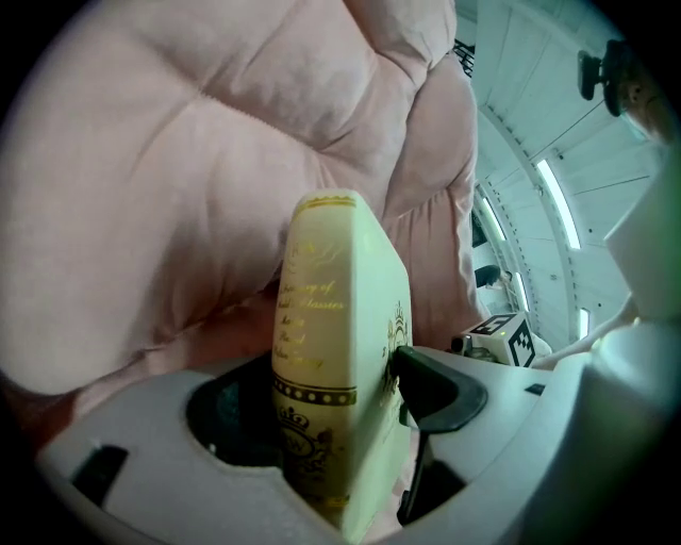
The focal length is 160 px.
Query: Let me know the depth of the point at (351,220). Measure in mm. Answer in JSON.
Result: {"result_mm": 62}
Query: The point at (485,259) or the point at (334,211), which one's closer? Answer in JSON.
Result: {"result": "point at (334,211)"}
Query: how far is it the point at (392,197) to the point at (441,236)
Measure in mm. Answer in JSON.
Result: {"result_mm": 100}
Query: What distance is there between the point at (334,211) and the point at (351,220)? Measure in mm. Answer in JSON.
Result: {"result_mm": 8}
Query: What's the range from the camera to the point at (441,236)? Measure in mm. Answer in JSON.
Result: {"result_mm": 229}
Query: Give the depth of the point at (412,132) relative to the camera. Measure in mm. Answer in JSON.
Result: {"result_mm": 173}
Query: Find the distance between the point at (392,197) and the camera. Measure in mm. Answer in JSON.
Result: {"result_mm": 223}
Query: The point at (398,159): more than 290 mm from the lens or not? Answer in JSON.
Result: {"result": false}
